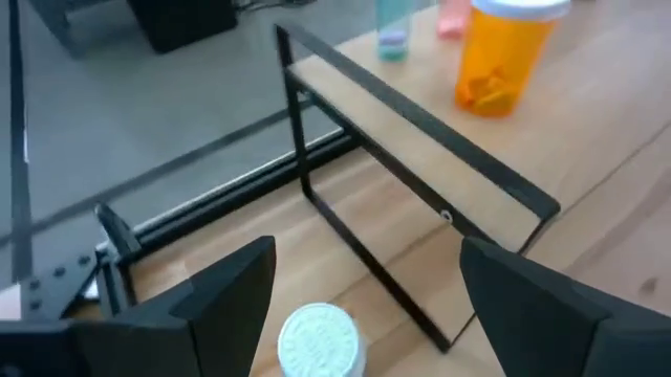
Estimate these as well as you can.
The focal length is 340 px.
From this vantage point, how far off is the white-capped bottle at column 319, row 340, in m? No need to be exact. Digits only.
0.17
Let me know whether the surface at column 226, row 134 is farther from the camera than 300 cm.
Nope
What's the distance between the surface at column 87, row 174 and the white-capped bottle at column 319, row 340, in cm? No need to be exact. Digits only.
183
